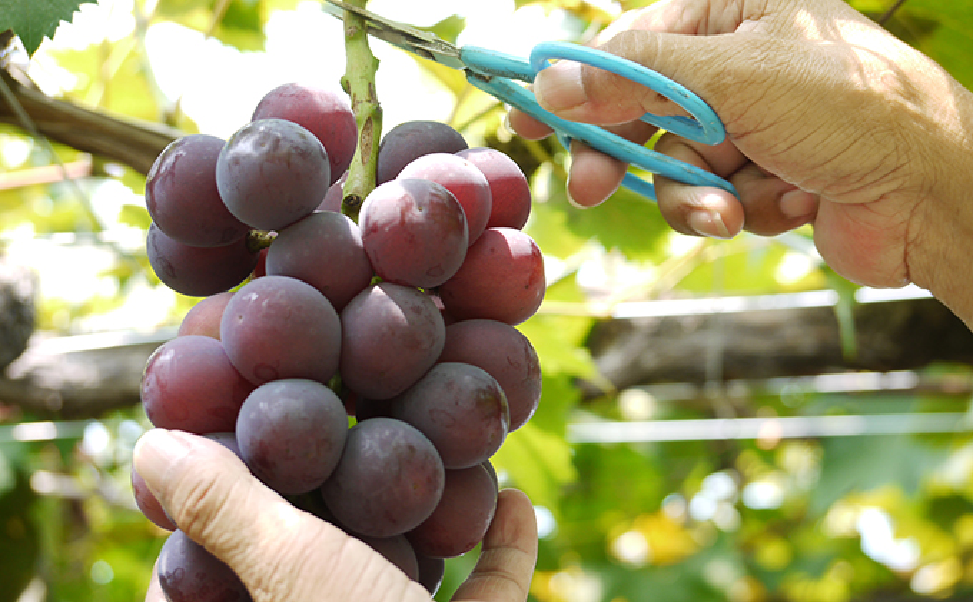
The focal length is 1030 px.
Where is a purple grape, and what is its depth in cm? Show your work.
Position in the image: (385, 479)
Edge pixels: (351, 529), (417, 431)
Size in the image = sqrt((417 - 351)**2 + (529 - 431)**2) = 118 px
Physical size ~ 2.7 cm
Distance from the camera = focal length * physical size / size in the image = 1030 * 2.7 / 118 = 23.6 cm
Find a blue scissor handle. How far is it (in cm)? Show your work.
Position in the image: (595, 133)
Edge pixels: (461, 50), (736, 190)
Size in the image = sqrt((736 - 461)**2 + (190 - 50)**2) = 309 px
Physical size ~ 9.1 cm
Distance from the camera = focal length * physical size / size in the image = 1030 * 9.1 / 309 = 30.3 cm
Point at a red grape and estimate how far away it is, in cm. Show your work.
Position in the image: (414, 232)
Edge pixels: (377, 188), (450, 276)
Size in the image = sqrt((450 - 377)**2 + (276 - 188)**2) = 114 px
Physical size ~ 2.7 cm
Distance from the camera = focal length * physical size / size in the image = 1030 * 2.7 / 114 = 24.4 cm
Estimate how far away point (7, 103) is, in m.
0.394
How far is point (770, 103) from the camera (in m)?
0.310
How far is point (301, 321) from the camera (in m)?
0.230
